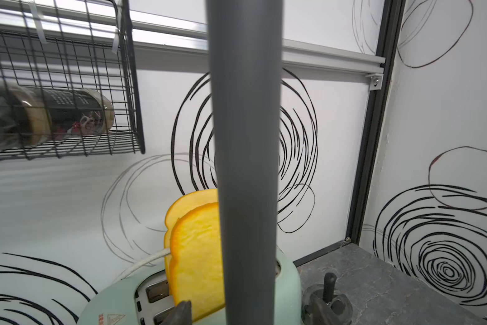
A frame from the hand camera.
<question>Would the gripper still be short of the rack at (x=53, y=73) after advancing 400 millimeters in the direction it points? Yes or no?</question>
<answer>No</answer>
<question>Should you shift left or right to be lined up with the rack at (x=53, y=73)?</question>
<answer>Left</answer>
